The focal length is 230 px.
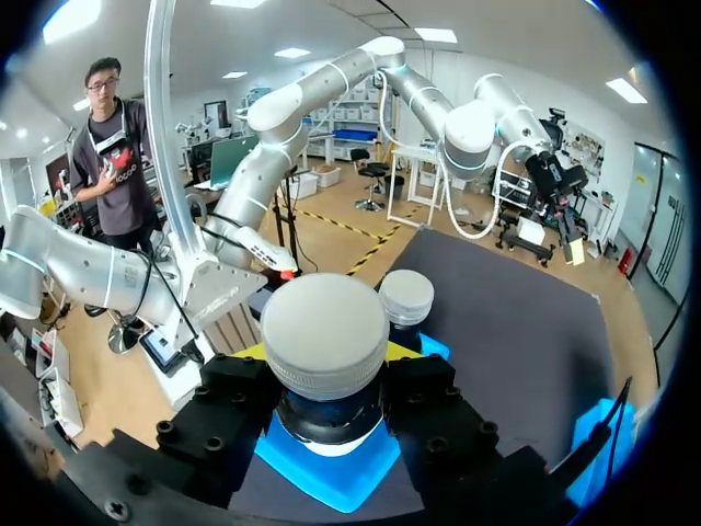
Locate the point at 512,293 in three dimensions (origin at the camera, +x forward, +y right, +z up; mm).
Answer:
(418, 400, -84)

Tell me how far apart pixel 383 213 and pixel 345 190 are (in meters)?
0.80

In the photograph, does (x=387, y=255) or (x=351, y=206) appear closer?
(x=387, y=255)

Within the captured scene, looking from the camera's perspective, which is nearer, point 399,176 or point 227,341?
point 227,341

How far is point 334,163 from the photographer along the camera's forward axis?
4.15 m

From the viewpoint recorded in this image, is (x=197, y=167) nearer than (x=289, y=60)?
Yes

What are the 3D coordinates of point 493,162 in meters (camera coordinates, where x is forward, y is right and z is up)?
(2.973, 2.573, 1.557)

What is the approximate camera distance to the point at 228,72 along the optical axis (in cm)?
372.1

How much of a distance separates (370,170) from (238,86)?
15.547 ft

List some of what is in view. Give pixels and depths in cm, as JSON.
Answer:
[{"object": "grey cap", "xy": [323, 334], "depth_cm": 7.0}]

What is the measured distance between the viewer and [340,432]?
7.9 cm

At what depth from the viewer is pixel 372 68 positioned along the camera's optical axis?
1.500 ft

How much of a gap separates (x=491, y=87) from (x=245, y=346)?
85.6cm

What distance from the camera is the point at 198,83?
352.3cm

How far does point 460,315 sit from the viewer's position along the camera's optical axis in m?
0.38

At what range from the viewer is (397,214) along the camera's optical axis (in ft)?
8.19

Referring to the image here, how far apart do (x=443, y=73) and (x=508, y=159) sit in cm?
182.7

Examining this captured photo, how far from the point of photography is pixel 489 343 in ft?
1.07
